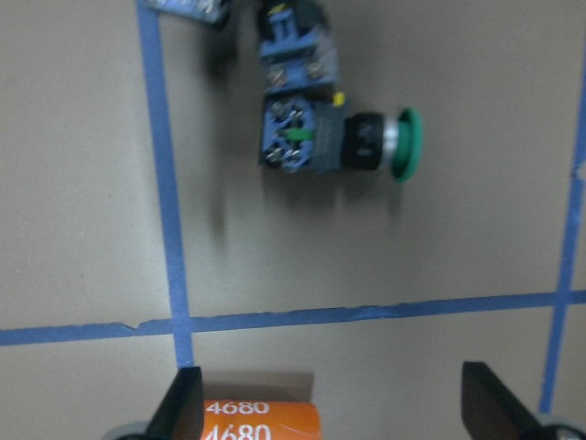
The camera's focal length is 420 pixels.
From where the picture was taken, pixel x=437, y=175 is about 0.246 m away.
In camera coordinates, pixel x=190, y=96 has a depth of 0.218 m.
Measured from the camera, the farther of pixel x=276, y=324 and pixel x=260, y=69 is pixel x=276, y=324.
